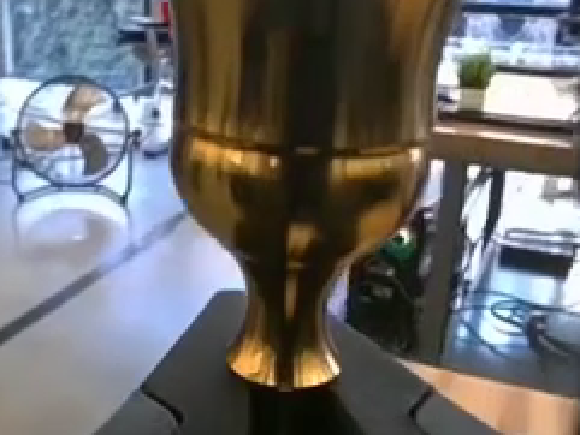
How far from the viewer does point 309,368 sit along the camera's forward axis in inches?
3.18

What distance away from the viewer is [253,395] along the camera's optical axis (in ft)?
0.259

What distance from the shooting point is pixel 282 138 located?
74 millimetres

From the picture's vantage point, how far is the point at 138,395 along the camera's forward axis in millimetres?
73

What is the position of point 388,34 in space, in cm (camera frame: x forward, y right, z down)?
(7.1, 0.9, -1.7)

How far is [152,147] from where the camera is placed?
5.223 m

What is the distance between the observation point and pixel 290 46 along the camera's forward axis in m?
0.070

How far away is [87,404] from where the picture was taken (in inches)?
94.75

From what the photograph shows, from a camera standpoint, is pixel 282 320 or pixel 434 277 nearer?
pixel 282 320

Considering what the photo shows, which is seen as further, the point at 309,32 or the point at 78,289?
the point at 78,289

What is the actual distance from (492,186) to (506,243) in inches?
9.22

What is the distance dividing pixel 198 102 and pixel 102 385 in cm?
257.9

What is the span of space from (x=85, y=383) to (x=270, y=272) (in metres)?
2.596

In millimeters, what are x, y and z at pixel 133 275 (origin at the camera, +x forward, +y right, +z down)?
(3354, -687, 251)

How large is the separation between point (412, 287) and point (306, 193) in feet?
8.494

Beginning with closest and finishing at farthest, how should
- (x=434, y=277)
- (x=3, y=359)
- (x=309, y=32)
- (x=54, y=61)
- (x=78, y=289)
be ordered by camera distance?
(x=309, y=32) → (x=434, y=277) → (x=3, y=359) → (x=78, y=289) → (x=54, y=61)

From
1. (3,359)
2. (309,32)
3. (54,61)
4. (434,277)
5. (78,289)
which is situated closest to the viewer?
(309,32)

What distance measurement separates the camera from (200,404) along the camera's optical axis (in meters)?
0.072

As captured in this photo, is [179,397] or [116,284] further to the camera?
[116,284]

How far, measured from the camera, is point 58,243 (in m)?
3.641

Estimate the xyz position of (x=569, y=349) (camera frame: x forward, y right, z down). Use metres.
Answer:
(2.623, 0.880, 0.421)

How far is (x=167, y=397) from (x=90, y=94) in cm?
477.4

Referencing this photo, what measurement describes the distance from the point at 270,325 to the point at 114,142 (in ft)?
15.064
